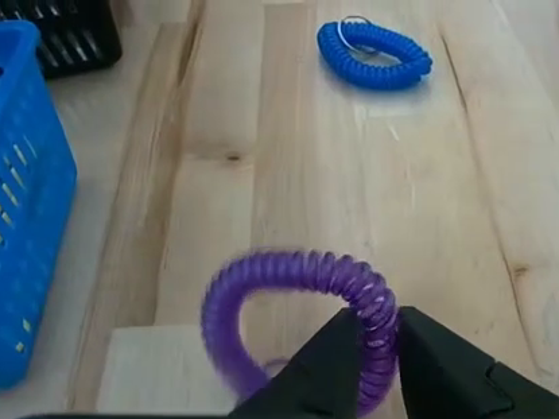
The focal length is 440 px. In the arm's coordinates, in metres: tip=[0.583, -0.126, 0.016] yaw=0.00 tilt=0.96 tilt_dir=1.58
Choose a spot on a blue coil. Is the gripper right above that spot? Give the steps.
Blue coil: pixel (387, 78)
Spot straight below the gripper: (379, 322)
Gap right in the picture ≈ 0.012 m
Gap up in the picture ≈ 0.131 m
Picture right, in the arm's axes = (cos(yaw), sin(yaw)) = (cos(0.00), sin(0.00)) = (1.000, 0.000)
Picture up, in the arm's axes = (-sin(yaw), cos(yaw)) = (0.000, 1.000)
Move = gap right × picture right + gap up × picture up = 0.012 × (1.000, 0.000) + 0.131 × (0.000, 1.000) = (0.012, 0.131) m
Target = tip + move = (0.583, -0.126) + (0.012, 0.131) = (0.595, 0.005) m
Length of the move = √(0.012² + 0.131²) = 0.132 m
Lined up (within 0.02 m)? 0.132 ≥ 0.02, so no
